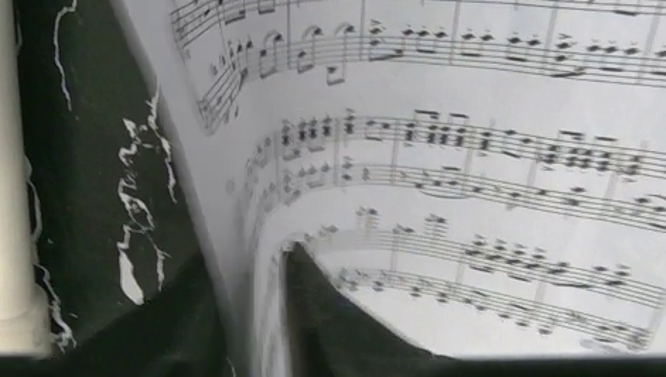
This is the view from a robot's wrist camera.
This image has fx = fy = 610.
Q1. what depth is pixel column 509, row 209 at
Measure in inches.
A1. 7.5

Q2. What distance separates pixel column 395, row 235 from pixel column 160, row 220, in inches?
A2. 3.4

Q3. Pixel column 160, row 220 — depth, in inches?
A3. 8.7

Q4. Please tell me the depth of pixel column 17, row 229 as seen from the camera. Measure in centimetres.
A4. 21.4

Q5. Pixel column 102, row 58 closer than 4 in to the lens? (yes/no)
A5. No

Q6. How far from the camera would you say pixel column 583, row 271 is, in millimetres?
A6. 197

